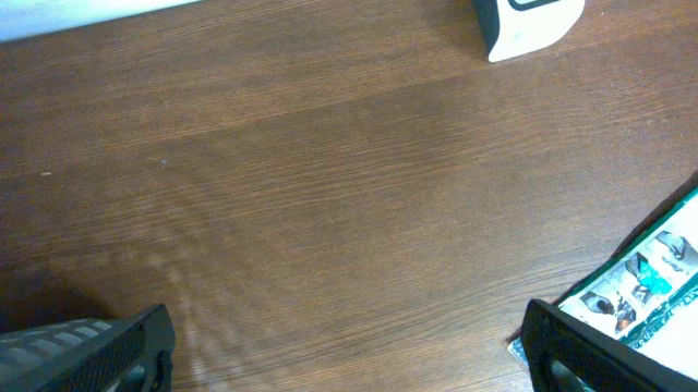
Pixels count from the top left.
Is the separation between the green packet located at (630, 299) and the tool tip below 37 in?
Yes.
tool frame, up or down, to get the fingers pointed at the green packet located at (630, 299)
Down.
